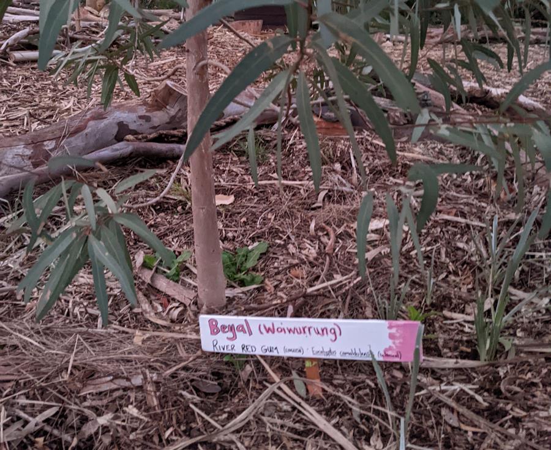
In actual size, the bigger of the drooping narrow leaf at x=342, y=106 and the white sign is the white sign.
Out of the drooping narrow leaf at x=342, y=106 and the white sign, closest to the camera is the drooping narrow leaf.
